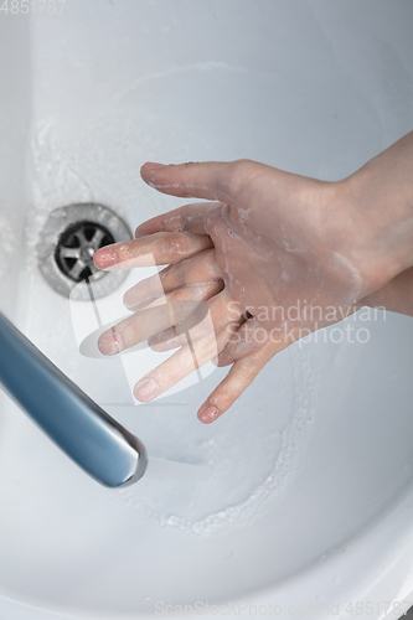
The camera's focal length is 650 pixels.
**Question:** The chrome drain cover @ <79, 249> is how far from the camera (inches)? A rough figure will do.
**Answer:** 18 inches

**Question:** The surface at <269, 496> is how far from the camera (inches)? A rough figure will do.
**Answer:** 16 inches

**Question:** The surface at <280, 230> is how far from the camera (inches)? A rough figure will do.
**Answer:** 15 inches

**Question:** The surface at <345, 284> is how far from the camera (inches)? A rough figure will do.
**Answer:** 15 inches

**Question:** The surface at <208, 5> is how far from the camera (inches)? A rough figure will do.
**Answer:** 16 inches

